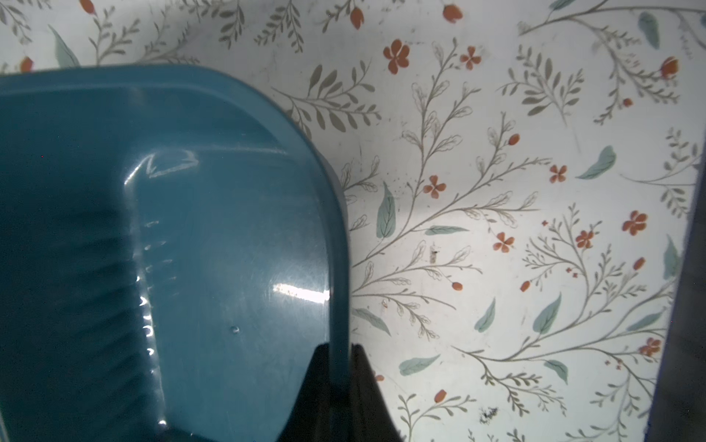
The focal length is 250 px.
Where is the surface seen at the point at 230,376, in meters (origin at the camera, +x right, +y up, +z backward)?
(-0.080, -0.107, -0.177)

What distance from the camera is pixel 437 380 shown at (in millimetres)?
192

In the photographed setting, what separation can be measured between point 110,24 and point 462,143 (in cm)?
22.3

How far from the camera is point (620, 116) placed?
0.533 ft

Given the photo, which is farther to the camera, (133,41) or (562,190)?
(562,190)

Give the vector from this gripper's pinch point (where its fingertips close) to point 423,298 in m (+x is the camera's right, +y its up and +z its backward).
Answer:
(0.058, -0.005, -0.084)

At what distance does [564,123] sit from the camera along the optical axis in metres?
0.162

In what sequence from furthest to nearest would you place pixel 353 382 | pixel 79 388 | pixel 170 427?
pixel 170 427, pixel 79 388, pixel 353 382

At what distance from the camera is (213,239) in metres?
0.159

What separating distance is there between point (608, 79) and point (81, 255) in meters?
0.340

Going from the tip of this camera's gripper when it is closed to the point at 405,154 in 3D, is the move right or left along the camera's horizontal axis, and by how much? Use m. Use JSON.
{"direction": "right", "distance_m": 0.041}

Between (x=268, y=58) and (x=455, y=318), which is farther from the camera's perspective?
(x=455, y=318)

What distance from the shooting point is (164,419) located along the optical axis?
184mm

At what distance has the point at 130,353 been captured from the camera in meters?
0.167

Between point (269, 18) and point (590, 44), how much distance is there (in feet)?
0.652

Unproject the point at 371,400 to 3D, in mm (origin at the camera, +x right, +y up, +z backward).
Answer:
(8, -46, -67)

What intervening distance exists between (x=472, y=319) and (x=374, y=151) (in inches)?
5.37

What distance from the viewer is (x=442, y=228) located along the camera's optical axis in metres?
0.171

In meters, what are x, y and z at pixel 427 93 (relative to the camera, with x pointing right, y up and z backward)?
(0.054, 0.072, -0.156)

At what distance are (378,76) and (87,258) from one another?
0.668 feet

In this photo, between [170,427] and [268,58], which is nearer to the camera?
[268,58]

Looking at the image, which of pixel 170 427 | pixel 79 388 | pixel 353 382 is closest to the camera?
pixel 353 382

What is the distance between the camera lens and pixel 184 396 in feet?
0.598

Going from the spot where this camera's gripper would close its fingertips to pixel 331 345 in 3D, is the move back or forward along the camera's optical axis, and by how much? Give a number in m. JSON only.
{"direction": "back", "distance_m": 0.021}

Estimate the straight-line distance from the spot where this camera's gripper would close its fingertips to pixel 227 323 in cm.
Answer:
11.0

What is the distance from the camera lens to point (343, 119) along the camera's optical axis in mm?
157

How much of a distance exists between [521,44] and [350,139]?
0.119 meters
